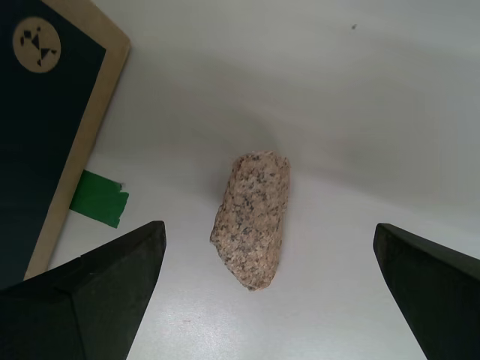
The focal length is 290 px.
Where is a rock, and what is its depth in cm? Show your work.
Pixel: (245, 236)
Opposite edges: (240, 281), (258, 152)
Apparent span = sqrt((258 - 240)^2 + (281 - 152)^2) = 130 px
Physical span: about 6.1 cm
Depth = focal length * physical span / apparent span = 290 * 6.1 / 130 = 13.6 cm
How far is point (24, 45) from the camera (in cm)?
11.8
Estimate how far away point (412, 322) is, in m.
0.087
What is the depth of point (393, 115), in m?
0.154
